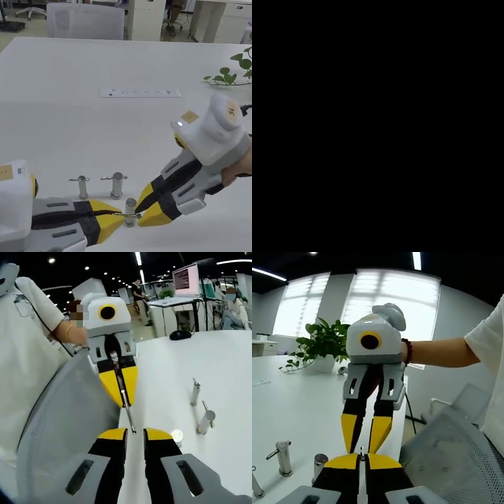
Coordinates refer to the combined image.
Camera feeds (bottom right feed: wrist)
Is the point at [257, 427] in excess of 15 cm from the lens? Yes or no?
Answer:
Yes
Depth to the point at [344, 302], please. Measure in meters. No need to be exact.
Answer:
Approximately 2.51 m
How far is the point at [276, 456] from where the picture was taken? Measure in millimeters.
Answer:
Approximately 179 mm
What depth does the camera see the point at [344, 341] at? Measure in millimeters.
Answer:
Approximately 855 mm
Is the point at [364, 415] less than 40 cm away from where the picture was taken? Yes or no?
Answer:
Yes
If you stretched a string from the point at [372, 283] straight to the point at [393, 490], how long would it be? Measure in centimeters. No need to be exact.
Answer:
Approximately 304 cm
